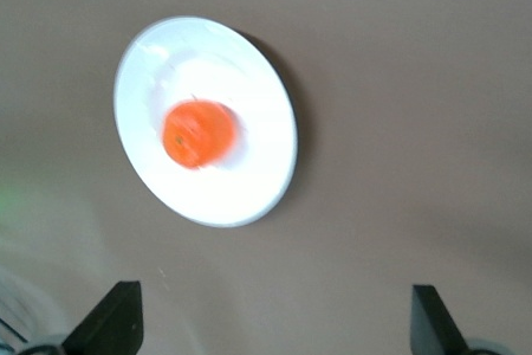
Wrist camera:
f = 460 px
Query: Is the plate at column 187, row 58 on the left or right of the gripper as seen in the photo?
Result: Left
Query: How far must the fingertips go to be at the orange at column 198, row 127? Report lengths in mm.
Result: 308 millimeters
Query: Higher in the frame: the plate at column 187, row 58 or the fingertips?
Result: The plate at column 187, row 58
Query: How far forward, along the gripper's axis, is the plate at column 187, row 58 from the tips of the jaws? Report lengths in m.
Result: 0.339 meters
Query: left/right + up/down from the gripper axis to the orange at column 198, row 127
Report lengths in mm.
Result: Left: 97 millimeters and up: 28 millimeters
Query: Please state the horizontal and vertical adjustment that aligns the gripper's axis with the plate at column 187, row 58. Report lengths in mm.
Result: Left: 117 millimeters and up: 96 millimeters
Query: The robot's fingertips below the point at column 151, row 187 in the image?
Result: Yes
